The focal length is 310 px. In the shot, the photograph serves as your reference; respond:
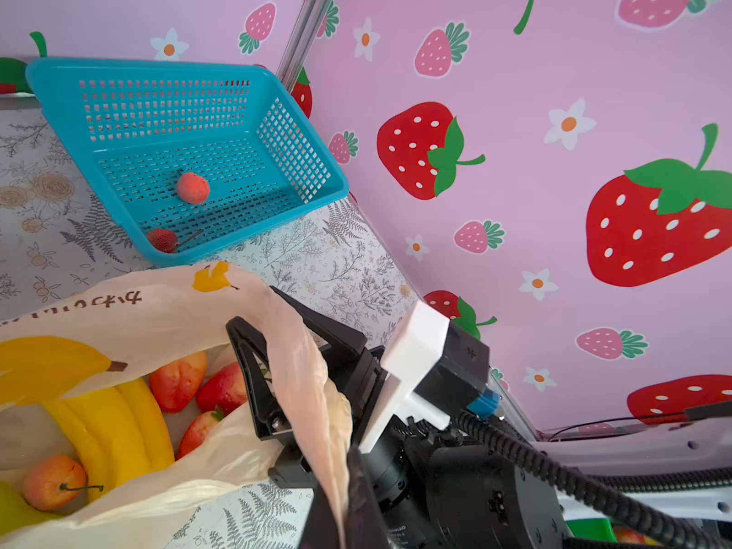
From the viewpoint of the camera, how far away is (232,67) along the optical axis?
49.8 cm

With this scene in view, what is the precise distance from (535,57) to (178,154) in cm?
57.5

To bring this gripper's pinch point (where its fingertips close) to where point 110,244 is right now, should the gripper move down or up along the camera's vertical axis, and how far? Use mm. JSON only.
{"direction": "up", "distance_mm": 92}

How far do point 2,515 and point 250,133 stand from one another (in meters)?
0.584

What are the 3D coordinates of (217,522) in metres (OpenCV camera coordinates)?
(-0.170, 0.264, 0.326)

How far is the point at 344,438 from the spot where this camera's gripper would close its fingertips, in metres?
0.007

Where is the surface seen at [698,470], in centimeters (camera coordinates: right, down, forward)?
(24.8, 13.7, 24.2)

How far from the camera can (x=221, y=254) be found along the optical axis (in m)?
0.464

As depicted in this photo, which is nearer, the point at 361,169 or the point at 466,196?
the point at 466,196

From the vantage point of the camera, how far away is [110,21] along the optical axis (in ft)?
1.381

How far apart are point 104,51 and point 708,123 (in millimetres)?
830

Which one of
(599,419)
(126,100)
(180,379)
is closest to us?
(180,379)

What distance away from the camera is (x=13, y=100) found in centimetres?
38.7

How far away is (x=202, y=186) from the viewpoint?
1.470ft

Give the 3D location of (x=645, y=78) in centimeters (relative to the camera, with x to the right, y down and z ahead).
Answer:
(36.7, -24.0, 44.6)

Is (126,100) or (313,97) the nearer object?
(126,100)

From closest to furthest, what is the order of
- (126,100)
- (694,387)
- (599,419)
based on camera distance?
(126,100)
(694,387)
(599,419)

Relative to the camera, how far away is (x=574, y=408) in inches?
26.42

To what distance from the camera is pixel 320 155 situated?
55.7 cm

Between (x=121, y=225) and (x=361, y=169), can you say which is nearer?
(x=121, y=225)

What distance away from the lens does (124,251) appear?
0.384 metres

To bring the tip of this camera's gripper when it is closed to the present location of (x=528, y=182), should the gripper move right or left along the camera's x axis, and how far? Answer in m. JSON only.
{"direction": "right", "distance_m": 0.287}

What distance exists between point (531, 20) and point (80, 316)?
632 mm

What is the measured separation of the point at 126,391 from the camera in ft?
0.981

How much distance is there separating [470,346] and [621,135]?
50.2 centimetres

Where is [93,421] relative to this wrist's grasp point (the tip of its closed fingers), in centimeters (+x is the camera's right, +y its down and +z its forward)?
(-25.2, 7.5, 17.6)

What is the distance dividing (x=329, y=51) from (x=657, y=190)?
627 mm
